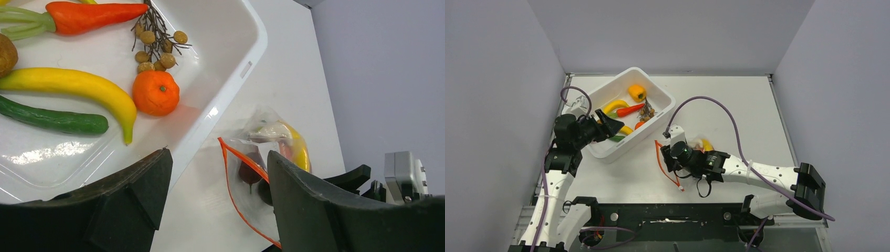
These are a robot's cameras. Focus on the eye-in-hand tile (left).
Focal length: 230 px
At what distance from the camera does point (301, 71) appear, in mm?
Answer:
~729 millimetres.
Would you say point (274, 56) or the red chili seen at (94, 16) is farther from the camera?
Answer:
Point (274, 56).
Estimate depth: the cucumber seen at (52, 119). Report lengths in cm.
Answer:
~27.3 centimetres.
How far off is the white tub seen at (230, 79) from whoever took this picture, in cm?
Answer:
~30.8 centimetres.
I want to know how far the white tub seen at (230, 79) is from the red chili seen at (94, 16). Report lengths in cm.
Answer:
~21.2 centimetres.
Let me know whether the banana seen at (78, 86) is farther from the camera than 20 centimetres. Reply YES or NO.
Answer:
YES.
